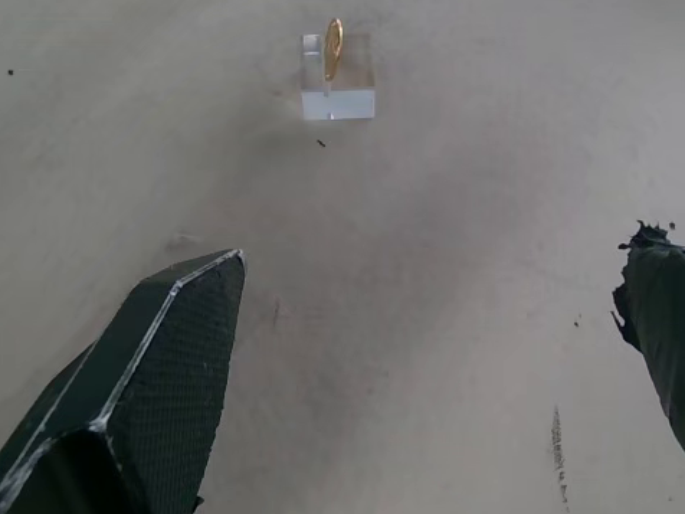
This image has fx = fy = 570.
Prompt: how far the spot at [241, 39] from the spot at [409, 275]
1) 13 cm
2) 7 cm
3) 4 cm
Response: 1

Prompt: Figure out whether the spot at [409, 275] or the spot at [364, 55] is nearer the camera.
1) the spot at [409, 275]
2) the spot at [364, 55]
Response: 1

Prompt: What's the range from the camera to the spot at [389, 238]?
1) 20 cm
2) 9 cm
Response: 1

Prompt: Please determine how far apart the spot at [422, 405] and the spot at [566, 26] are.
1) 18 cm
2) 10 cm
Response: 1

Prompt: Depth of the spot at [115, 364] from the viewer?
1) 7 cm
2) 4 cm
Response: 1

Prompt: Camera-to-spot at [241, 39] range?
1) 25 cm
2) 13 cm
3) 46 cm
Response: 1

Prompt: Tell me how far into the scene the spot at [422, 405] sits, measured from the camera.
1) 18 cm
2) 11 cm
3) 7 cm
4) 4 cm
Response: 1

